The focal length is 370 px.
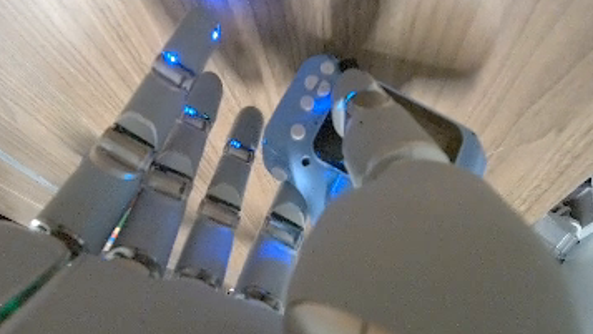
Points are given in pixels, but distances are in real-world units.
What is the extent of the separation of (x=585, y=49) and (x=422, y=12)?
2.31 inches

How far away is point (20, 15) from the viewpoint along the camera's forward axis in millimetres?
170

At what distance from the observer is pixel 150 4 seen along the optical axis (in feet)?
0.503

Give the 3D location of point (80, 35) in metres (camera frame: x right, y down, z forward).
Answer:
(-0.107, -0.059, 0.176)

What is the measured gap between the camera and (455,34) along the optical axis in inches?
5.74

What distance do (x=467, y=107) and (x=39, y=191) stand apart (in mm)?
473

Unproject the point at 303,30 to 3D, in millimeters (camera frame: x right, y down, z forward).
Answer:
(2, -51, 154)

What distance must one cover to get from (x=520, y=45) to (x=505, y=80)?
1.8 centimetres

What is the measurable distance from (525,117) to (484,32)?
56 mm

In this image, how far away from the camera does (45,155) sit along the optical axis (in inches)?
12.55

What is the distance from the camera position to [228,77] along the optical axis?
0.186 meters

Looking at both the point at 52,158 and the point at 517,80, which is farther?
the point at 52,158

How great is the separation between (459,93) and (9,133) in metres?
0.335

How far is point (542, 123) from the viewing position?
0.180 m

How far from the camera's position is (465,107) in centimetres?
17.9

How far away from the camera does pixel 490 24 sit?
14.0cm

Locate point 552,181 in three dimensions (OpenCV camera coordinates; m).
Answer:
(0.142, 0.009, 0.222)

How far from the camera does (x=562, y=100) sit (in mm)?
167

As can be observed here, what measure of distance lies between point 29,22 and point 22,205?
0.432 m
